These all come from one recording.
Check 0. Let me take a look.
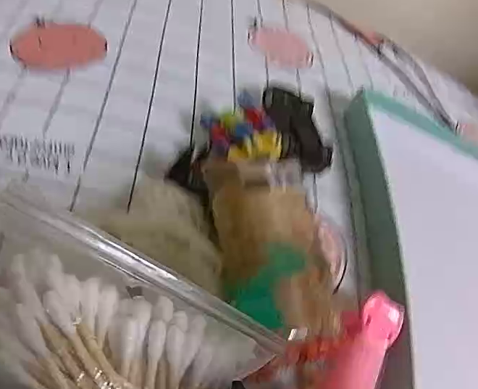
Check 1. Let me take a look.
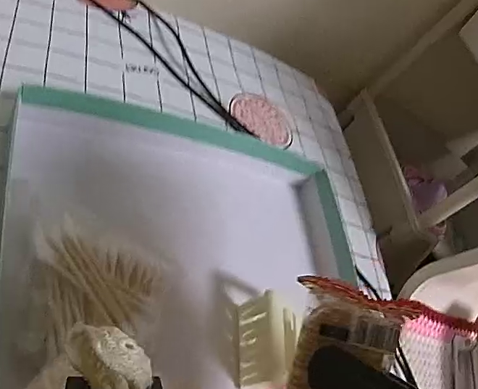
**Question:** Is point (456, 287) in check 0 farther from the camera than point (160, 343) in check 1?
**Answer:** Yep

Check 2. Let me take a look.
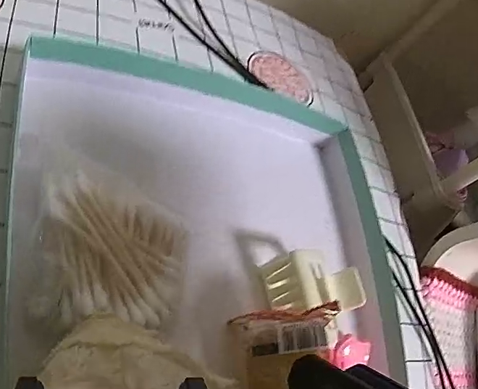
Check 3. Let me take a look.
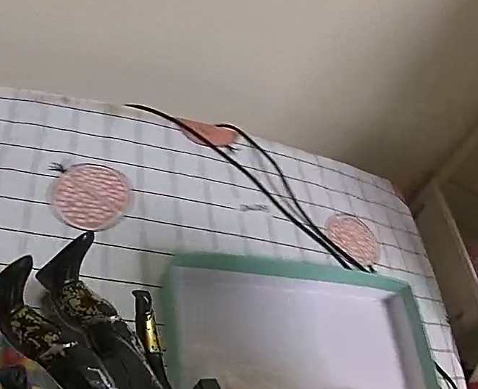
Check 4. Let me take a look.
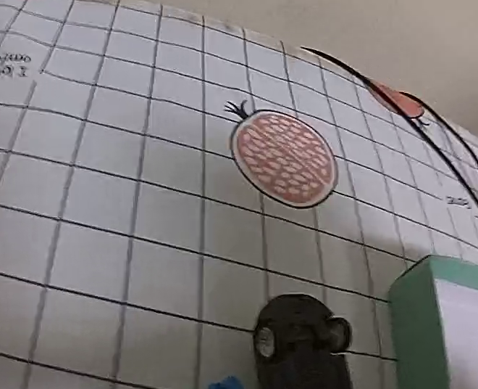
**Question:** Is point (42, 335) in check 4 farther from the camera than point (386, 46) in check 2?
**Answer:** Nope

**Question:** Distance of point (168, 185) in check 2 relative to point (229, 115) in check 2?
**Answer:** About 8 centimetres

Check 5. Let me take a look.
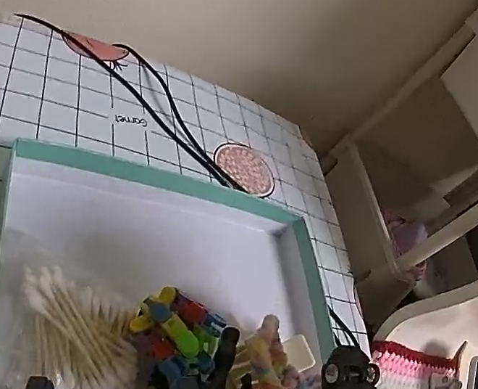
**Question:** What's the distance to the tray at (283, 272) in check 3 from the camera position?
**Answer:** About 33 centimetres

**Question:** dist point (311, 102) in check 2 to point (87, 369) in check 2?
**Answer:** About 31 centimetres

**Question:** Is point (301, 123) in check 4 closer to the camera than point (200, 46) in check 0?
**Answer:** Yep

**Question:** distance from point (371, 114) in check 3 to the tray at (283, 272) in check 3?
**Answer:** About 28 centimetres

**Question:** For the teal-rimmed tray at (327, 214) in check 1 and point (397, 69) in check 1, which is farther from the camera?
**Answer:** Point (397, 69) in check 1

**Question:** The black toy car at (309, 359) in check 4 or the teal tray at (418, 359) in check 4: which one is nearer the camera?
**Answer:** The black toy car

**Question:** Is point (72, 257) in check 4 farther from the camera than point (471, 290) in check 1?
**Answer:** Nope

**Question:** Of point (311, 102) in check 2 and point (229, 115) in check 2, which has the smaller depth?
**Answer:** Point (229, 115) in check 2

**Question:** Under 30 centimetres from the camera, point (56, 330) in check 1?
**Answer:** Yep

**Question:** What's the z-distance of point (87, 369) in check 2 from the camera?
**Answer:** About 13 centimetres

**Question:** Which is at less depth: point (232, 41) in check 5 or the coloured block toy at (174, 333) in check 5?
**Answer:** The coloured block toy at (174, 333) in check 5

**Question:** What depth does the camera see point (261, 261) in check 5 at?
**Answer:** About 34 centimetres

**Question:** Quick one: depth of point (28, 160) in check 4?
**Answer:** About 17 centimetres

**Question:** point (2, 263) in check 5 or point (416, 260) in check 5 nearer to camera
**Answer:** Point (2, 263) in check 5

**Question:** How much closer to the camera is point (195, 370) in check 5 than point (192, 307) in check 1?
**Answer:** 3 centimetres

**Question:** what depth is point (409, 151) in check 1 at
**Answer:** About 66 centimetres

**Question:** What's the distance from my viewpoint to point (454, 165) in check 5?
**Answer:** About 70 centimetres

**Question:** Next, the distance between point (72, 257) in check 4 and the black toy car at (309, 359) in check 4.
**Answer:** About 9 centimetres

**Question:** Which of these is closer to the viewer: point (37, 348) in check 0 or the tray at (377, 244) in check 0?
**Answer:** Point (37, 348) in check 0

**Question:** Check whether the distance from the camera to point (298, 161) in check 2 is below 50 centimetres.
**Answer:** Yep

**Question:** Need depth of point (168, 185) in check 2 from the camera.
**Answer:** About 24 centimetres

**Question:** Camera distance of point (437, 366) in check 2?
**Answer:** About 33 centimetres

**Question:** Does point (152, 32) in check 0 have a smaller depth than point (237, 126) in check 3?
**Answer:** Yep

